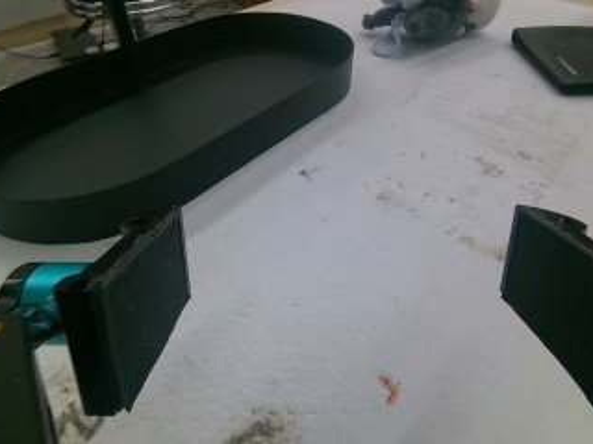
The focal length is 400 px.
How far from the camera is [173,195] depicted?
0.224 meters

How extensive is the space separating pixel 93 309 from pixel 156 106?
0.280m

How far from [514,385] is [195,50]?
1.163 ft

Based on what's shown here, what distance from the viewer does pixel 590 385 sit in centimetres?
7.5

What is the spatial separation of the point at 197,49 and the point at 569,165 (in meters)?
0.316

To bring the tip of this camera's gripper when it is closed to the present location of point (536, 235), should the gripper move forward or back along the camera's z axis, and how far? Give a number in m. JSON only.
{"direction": "back", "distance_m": 0.021}

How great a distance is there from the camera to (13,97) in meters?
0.273

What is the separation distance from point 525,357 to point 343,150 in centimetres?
16.5

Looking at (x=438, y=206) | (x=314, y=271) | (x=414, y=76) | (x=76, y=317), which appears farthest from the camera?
(x=414, y=76)

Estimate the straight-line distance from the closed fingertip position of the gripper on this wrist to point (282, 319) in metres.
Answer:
0.074

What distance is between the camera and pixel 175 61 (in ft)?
1.178

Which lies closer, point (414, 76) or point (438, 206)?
point (438, 206)

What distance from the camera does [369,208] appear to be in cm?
22.9

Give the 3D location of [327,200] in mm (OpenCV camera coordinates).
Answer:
(18, -12, 234)

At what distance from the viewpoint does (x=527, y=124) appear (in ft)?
0.973

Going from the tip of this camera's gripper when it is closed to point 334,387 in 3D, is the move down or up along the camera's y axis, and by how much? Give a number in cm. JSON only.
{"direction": "down", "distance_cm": 5.6}

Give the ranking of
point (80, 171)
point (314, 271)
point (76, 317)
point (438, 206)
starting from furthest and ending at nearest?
point (80, 171) → point (438, 206) → point (314, 271) → point (76, 317)

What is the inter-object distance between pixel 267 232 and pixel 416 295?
0.270 ft

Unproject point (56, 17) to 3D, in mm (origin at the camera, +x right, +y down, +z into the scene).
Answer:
(-1227, -1049, 2083)

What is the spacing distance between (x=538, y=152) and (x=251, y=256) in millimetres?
209

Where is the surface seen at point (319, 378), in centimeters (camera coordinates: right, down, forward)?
(0.9, 6.1, 15.5)

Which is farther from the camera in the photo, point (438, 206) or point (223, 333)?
point (438, 206)

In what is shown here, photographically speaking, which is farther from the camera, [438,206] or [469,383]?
[438,206]

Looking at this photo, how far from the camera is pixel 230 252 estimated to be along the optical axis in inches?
8.08

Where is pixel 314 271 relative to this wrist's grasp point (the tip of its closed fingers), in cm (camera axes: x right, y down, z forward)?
(-0.5, 1.6, 8.2)

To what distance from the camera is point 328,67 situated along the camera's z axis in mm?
359

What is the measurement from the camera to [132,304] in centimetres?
7.8
